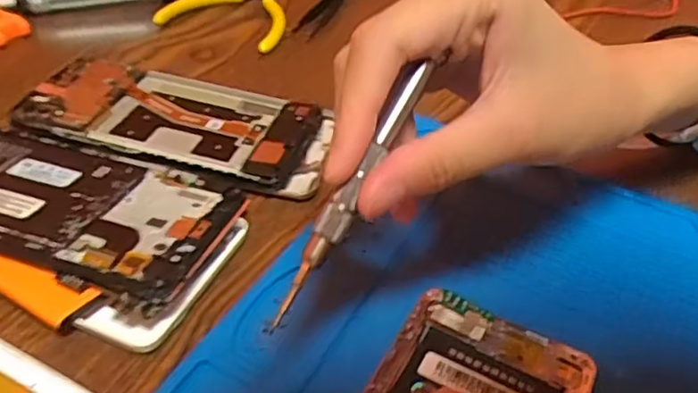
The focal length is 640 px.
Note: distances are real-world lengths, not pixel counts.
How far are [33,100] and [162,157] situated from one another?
8.7 centimetres

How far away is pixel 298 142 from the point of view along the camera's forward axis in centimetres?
32.3

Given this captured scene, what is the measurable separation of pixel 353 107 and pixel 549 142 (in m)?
0.066

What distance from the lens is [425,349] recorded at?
0.240 meters

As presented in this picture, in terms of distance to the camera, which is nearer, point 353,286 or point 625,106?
point 625,106

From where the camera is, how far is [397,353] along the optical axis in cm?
23.7

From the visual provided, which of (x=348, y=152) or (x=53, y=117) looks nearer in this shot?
(x=348, y=152)

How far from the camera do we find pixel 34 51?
0.433 meters

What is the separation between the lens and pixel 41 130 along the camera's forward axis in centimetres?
32.1

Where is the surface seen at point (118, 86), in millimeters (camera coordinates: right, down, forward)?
(-126, -60, 348)

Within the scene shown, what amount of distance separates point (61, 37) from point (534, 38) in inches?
14.10

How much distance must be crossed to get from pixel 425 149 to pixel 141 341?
0.131 m

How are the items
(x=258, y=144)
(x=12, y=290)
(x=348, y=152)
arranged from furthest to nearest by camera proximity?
(x=258, y=144) → (x=12, y=290) → (x=348, y=152)

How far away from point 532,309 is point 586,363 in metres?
0.031

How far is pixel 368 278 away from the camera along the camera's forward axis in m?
0.270

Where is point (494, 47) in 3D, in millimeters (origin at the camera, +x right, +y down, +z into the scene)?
(45, -46, 199)

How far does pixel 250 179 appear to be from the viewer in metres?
0.303

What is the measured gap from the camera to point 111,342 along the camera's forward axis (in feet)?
0.781

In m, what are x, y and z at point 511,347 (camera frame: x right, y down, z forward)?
(0.062, 0.057, 0.244)

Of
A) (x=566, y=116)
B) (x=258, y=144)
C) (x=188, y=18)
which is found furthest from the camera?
(x=188, y=18)

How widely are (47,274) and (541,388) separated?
19.1 centimetres

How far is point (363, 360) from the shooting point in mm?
243

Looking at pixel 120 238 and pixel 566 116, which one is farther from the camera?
pixel 120 238
